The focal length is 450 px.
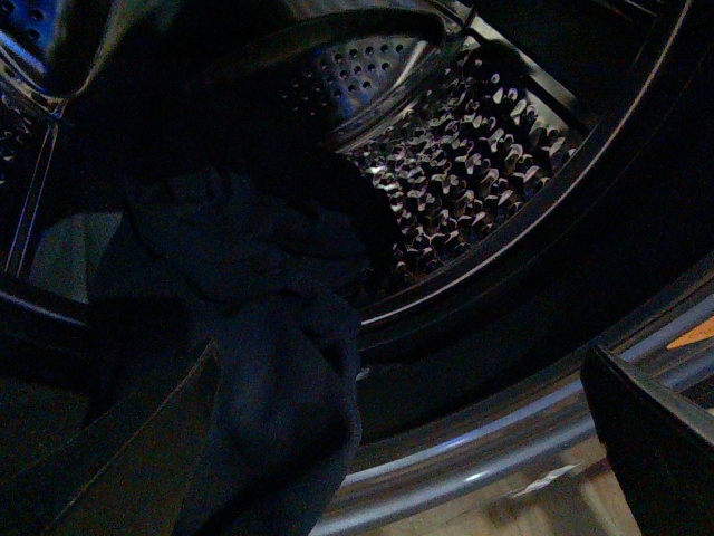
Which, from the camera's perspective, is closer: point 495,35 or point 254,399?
point 254,399

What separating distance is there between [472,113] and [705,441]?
49.9 cm

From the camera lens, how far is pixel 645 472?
0.080 m

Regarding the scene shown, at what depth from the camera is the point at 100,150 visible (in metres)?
0.434

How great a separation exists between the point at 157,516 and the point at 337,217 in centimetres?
34.2

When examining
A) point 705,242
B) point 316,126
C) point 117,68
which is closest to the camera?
point 705,242

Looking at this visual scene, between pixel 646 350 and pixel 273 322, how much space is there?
0.190 meters

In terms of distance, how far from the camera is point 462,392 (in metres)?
0.244

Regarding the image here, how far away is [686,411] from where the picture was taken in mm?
74

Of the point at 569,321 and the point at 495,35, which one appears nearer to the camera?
the point at 569,321

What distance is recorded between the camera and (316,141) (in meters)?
0.617

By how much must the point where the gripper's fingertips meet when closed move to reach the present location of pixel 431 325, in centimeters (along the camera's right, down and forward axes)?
(3.7, 1.4, 18.2)

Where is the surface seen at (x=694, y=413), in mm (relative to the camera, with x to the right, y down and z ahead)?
(57, 23, 74)

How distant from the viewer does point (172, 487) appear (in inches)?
3.18

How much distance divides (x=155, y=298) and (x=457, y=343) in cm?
17.8

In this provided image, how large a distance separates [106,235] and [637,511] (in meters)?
0.380

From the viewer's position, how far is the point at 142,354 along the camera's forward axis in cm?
22.2

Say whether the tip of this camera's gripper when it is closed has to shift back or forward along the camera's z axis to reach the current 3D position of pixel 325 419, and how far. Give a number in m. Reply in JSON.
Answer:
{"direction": "forward", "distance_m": 0.099}

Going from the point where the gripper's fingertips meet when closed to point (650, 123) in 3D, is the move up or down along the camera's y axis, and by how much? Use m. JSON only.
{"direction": "up", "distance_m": 0.096}

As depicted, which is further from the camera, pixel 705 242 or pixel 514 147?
pixel 514 147

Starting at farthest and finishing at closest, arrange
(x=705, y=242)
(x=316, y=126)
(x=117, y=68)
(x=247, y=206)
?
(x=316, y=126) → (x=117, y=68) → (x=247, y=206) → (x=705, y=242)

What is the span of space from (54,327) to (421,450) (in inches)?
7.89

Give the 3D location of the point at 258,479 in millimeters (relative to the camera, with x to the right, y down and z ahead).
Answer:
(-41, 85, 184)

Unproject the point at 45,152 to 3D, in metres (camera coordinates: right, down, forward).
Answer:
(-0.291, -0.114, 0.413)

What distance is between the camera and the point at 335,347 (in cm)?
23.7

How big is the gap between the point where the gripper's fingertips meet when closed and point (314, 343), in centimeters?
13.9

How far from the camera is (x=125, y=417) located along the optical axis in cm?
7.3
